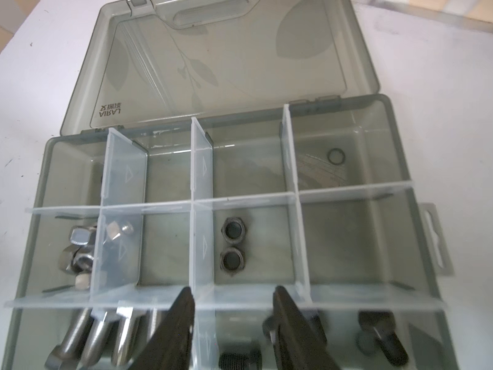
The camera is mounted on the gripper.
Would it be false to say the silver nut seen at (67, 265) is to the left of the black nut seen at (233, 230) from the camera's view? Answer in JSON.
=> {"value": "no"}
Does the silver nut seen at (67, 265) fall inside the right half of the frame? Answer in JSON.
=> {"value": "no"}
